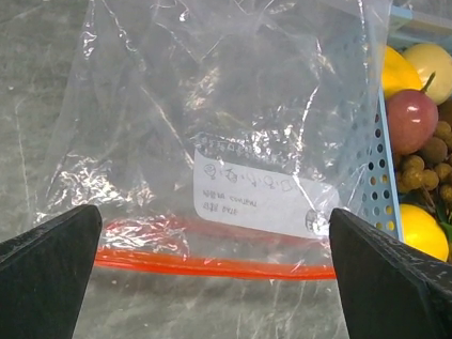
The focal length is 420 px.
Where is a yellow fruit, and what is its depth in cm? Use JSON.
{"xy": [424, 233], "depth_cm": 39.7}
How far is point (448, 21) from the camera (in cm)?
46.7
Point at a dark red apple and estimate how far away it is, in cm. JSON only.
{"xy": [409, 109], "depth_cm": 38.6}
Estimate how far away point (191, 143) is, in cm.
34.3
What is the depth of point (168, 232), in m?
0.314
